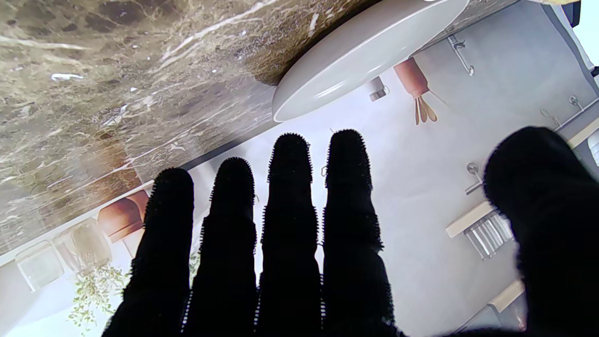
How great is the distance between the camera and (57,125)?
18.9 centimetres

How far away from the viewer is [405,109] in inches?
30.39

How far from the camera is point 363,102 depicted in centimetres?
75.2

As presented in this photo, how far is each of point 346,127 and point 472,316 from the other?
0.546 meters

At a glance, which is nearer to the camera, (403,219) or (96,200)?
(96,200)

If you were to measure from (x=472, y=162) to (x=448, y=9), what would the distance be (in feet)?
1.899

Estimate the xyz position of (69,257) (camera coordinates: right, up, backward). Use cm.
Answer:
(-46.4, -17.9, -55.6)

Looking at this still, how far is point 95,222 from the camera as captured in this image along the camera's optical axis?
0.575 m

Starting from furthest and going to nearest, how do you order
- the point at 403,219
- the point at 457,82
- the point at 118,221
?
the point at 457,82, the point at 403,219, the point at 118,221

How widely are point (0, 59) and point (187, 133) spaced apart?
245 mm

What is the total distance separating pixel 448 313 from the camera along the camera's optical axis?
2.269 feet

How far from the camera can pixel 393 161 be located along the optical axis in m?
0.744

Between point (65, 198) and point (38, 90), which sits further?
point (65, 198)

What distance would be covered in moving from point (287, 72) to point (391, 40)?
5.95 inches

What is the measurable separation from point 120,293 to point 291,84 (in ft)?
1.866

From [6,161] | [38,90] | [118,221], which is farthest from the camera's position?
[118,221]

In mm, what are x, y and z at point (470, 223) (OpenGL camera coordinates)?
(431, -138, -742)

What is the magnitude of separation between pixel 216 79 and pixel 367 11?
0.489 feet

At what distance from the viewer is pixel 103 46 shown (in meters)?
0.145

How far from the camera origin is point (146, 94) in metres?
0.214

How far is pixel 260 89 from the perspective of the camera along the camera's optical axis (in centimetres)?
35.1

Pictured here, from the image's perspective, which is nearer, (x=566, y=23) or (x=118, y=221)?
(x=118, y=221)

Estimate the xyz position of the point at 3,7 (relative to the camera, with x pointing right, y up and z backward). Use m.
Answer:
(-0.111, 0.060, -0.100)
